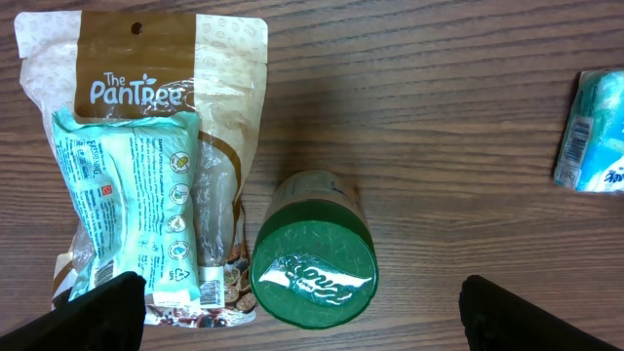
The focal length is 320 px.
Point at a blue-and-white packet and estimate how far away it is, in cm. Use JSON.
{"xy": [595, 136], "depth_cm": 19.2}
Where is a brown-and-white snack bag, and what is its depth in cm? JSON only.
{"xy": [231, 79], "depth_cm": 20.1}
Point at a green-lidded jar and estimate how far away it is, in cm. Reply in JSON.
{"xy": [314, 263], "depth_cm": 15.3}
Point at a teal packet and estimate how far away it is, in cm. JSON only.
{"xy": [132, 199], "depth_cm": 18.6}
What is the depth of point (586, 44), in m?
0.198
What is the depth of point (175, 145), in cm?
18.4
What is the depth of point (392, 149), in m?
0.223
